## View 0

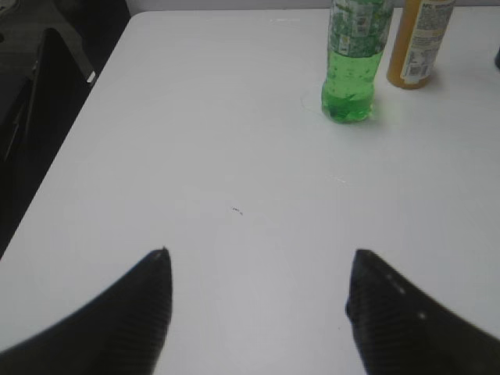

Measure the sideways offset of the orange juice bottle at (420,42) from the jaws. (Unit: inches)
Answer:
7.5 to the right
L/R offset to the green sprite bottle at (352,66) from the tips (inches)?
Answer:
4.0 to the right
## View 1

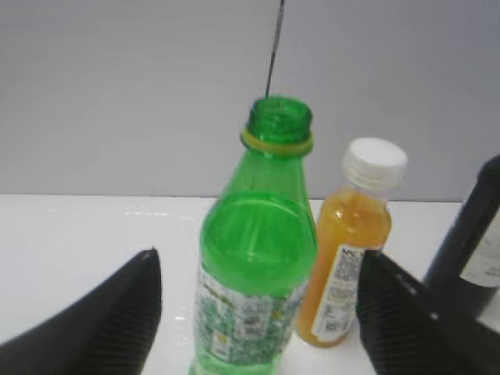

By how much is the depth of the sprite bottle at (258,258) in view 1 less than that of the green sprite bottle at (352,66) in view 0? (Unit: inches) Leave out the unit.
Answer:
9.1
